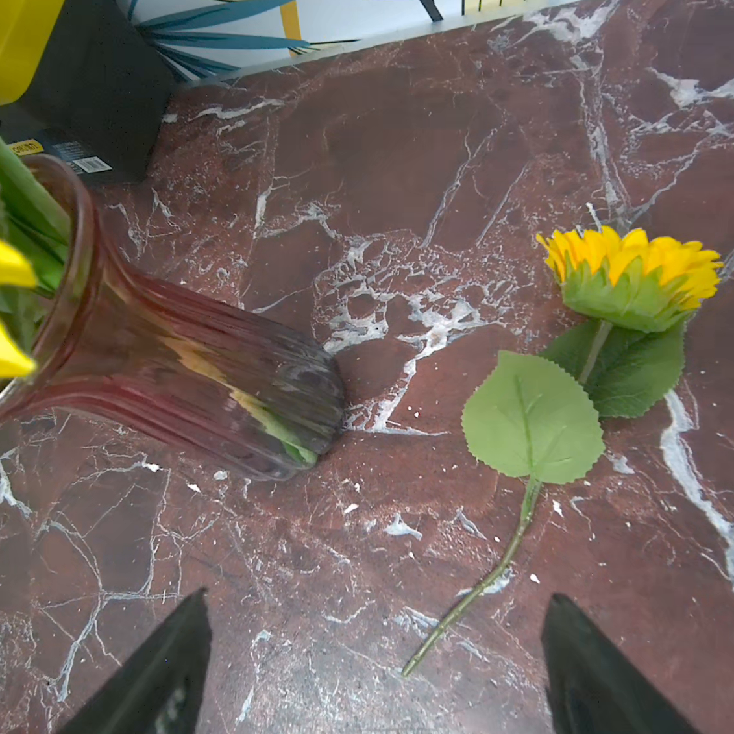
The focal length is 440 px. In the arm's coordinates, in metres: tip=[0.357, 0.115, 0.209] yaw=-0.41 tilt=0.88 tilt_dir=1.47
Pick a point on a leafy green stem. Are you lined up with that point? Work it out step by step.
Leafy green stem: pixel (454, 614)
Going straight down, the gripper lands at: (484, 571)
Offset right in the picture ≈ -0.019 m
Offset up in the picture ≈ -0.024 m
Picture right, in the arm's axes = (cos(yaw), sin(yaw)) = (cos(-0.41), sin(-0.41)) = (0.917, -0.399)
Picture up, in the arm's axes = (-sin(yaw), cos(yaw)) = (0.399, 0.917)
Move = offset right × picture right + offset up × picture up = -0.019 × (0.917, -0.399) + (-0.024) × (0.399, 0.917) = (-0.027, -0.014) m
Target = tip + move = (0.357, 0.115) + (-0.027, -0.014) = (0.330, 0.101) m
Length of the move = √((-0.027)² + (-0.014)²) = 0.030 m
Lined up (within 0.02 m)? 0.030 ≥ 0.02, so no
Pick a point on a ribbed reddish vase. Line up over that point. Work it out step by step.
Ribbed reddish vase: pixel (151, 358)
Going straight down, the gripper lands at: (484, 571)
Offset right in the picture ≈ -0.115 m
Offset up in the picture ≈ 0.083 m
Picture right, in the arm's axes = (cos(yaw), sin(yaw)) = (cos(-0.41), sin(-0.41)) = (0.917, -0.399)
Picture up, in the arm's axes = (-sin(yaw), cos(yaw)) = (0.399, 0.917)
Move = offset right × picture right + offset up × picture up = -0.115 × (0.917, -0.399) + 0.083 × (0.399, 0.917) = (-0.072, 0.122) m
Target = tip + move = (0.357, 0.115) + (-0.072, 0.122) = (0.285, 0.237) m
Length of the move = √((-0.072)² + 0.122²) = 0.142 m
Lined up before moving (within 0.02 m)? 0.142 ≥ 0.02, so no
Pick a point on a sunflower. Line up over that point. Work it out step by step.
Sunflower: pixel (636, 282)
Going straight down, the gripper lands at: (484, 571)
Offset right in the picture ≈ 0.095 m
Offset up in the picture ≈ 0.132 m
Picture right, in the arm's axes = (cos(yaw), sin(yaw)) = (cos(-0.41), sin(-0.41)) = (0.917, -0.399)
Picture up, in the arm's axes = (-sin(yaw), cos(yaw)) = (0.399, 0.917)
Move = offset right × picture right + offset up × picture up = 0.095 × (0.917, -0.399) + 0.132 × (0.399, 0.917) = (0.140, 0.083) m
Target = tip + move = (0.357, 0.115) + (0.140, 0.083) = (0.497, 0.198) m
Length of the move = √(0.140² + 0.083²) = 0.163 m
Lined up before moving (within 0.02 m)? 0.163 ≥ 0.02, so no
